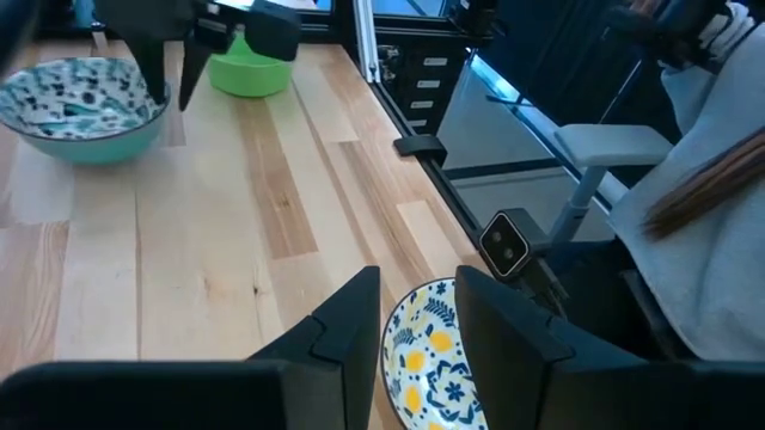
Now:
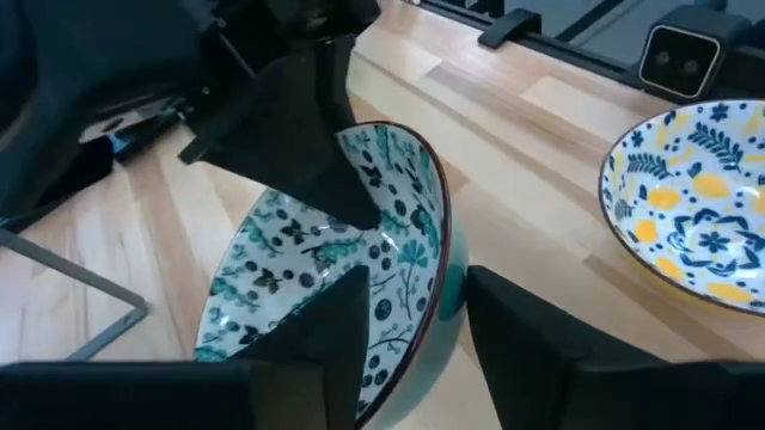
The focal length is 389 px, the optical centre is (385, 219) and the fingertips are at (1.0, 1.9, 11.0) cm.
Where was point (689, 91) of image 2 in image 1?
[501, 270]
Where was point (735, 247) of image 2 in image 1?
[465, 402]
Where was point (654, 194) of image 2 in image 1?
[436, 335]
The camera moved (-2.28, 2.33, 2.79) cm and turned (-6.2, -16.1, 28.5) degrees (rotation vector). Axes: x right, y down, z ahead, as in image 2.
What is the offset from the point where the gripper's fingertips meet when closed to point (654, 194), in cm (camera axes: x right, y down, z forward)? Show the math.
Match in image 1: (436, 335)
Lens distortion: small
Corrected for the turn = (436, 335) rotated by (6.2, 16.1, -28.5) degrees = (592, 232)
Parallax in x = 592 - 654 = -62 px
Pixels from centre = 592 - 385 = 207 px
Depth = (focal length · move right - pixels from centre · move ahead) / parallax = (389 · (-2.28) - 207 · 2.79) / (-62) = (-886.92 - 577.53) / (-62) = -1464.45 / (-62) = 23.6 cm
Right of the camera ≈ 16.6 cm
Down from the camera ≈ -1.5 cm
From the fingertips = (right, down, depth) - fingertips = (16.6, -1.5, 23.6) - (1.0, 1.9, 11.0) = (15.6, -3.4, 12.6) cm
Is that point where the fingertips would close? no
